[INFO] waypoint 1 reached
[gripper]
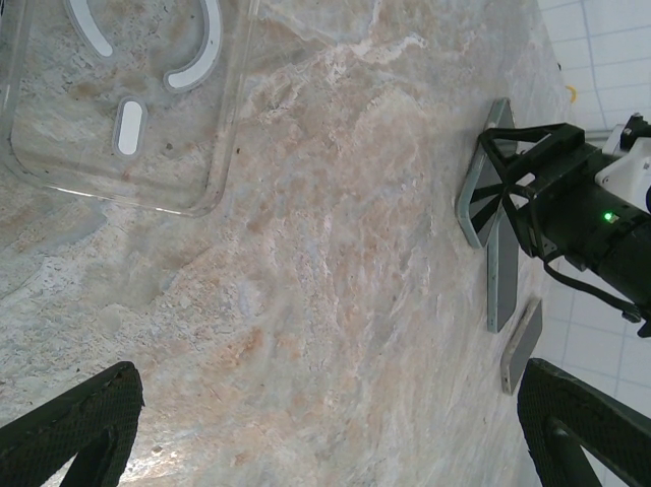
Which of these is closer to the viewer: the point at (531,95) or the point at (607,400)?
the point at (607,400)
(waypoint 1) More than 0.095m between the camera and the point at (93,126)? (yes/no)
yes
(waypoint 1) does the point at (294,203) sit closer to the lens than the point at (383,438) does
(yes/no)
yes
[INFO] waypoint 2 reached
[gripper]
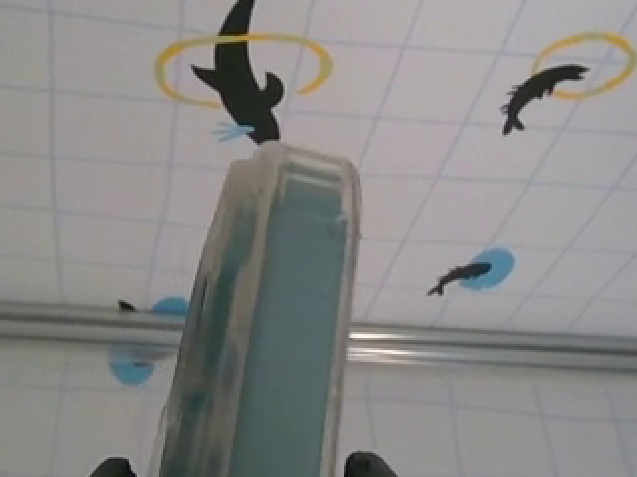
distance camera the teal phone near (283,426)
approximately 0.076m
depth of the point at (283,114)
approximately 0.611m
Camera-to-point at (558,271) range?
approximately 0.815m
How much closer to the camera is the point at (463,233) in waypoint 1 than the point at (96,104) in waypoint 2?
0.200m
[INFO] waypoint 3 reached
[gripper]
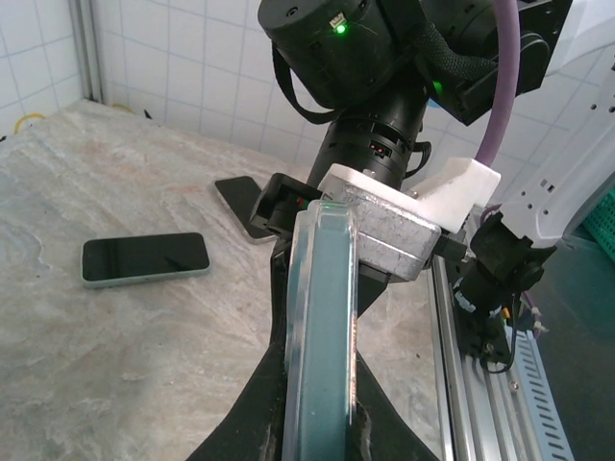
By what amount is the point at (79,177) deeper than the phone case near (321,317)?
approximately 0.498m
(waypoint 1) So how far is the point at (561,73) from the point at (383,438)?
approximately 0.583m
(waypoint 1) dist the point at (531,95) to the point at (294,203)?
approximately 0.430m
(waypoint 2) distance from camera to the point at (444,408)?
approximately 0.859m
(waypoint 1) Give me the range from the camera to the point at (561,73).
approximately 0.591m
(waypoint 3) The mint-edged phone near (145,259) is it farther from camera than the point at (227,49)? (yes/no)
no
